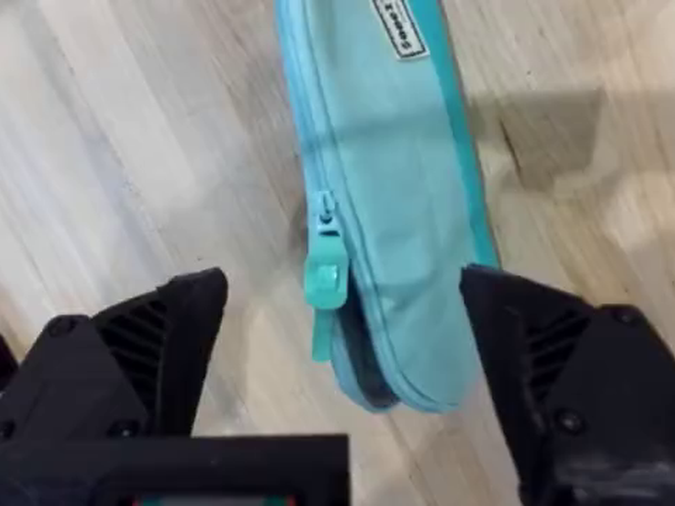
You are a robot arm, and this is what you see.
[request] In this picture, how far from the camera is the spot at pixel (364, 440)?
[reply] Close to 0.347m.
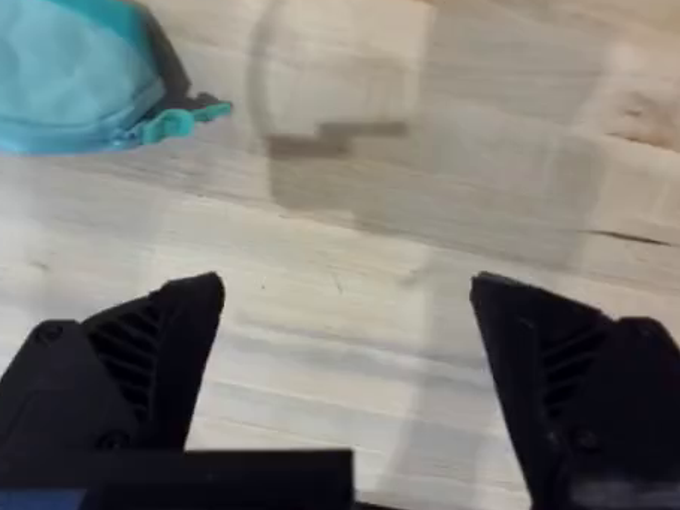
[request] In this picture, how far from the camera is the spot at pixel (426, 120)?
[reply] Close to 0.316m.
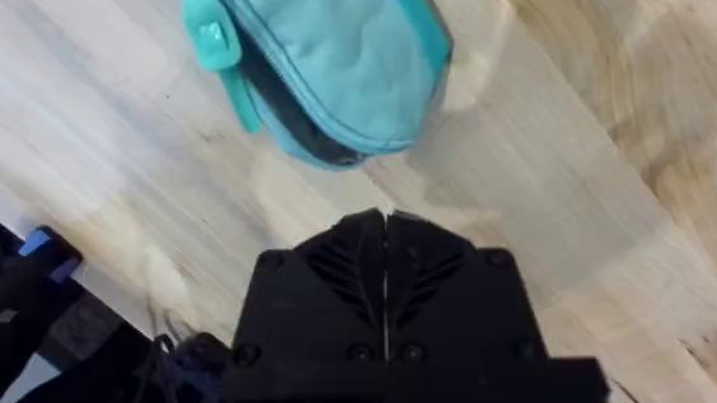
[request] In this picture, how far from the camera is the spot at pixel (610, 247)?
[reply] Close to 0.303m.
